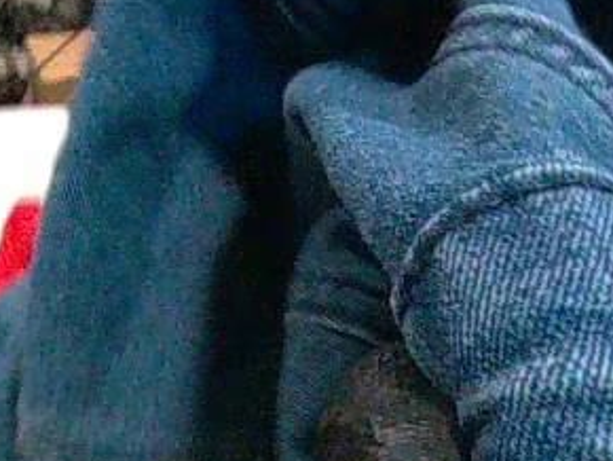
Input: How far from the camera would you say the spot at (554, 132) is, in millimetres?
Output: about 87 mm
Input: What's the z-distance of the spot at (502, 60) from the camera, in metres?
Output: about 0.098 m
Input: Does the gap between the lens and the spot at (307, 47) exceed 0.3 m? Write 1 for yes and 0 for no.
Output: 0
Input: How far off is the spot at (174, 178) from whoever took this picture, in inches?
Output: about 5.1 in
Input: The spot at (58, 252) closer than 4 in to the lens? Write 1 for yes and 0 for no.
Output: 0
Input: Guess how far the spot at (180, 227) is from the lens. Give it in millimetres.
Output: about 132 mm
